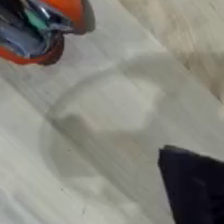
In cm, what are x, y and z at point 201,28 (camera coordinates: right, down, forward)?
(8.5, -8.0, 39.5)

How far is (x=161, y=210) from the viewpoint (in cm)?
42.2

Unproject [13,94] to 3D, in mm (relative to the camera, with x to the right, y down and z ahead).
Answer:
(-103, -19, 406)

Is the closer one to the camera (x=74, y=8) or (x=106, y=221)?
(x=74, y=8)

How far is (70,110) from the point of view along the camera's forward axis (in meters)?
0.408

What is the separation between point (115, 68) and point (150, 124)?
6.7 cm

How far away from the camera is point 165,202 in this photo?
421 millimetres

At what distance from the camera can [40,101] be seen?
40.7 cm

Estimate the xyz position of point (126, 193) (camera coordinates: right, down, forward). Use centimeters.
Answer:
(1.5, 8.7, 42.0)

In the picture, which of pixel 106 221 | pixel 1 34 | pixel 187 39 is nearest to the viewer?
pixel 1 34

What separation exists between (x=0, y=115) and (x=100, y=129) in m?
0.107

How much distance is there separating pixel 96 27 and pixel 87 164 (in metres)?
0.141

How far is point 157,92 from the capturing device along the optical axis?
1.325ft

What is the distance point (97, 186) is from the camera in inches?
16.50

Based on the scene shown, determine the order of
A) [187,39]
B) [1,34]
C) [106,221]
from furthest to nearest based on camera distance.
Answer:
[106,221] → [187,39] → [1,34]

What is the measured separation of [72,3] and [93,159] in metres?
0.161

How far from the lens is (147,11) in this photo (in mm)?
393

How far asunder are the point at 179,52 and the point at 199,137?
8.8 cm

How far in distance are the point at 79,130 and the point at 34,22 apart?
0.119 m

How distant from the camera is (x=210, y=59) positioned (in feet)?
1.309

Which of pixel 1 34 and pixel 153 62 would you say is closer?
pixel 1 34

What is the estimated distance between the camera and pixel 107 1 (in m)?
0.392
